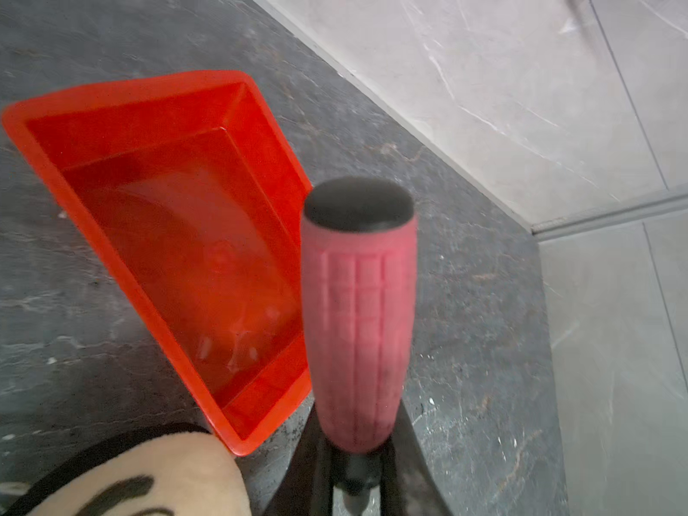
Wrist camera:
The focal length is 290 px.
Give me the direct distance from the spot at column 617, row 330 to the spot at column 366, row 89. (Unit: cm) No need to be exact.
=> 64 centimetres.
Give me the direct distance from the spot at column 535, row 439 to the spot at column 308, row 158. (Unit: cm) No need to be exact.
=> 55 centimetres.
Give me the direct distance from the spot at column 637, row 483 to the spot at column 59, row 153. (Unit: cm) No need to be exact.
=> 85 centimetres.
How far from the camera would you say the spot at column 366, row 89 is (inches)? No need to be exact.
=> 15 inches.
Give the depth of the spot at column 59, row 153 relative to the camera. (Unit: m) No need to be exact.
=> 0.17 metres.
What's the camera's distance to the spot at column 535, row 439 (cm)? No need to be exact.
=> 47 centimetres.
